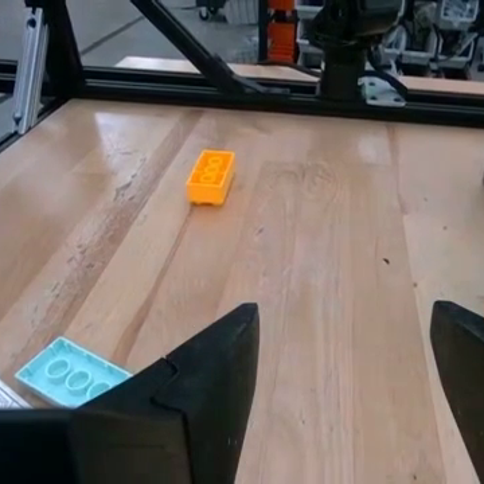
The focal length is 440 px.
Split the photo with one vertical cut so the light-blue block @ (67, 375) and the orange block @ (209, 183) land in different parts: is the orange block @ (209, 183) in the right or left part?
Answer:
right
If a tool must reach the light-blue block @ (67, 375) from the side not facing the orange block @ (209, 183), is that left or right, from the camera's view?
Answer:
left
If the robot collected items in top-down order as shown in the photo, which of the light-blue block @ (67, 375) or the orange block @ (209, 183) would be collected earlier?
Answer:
the orange block
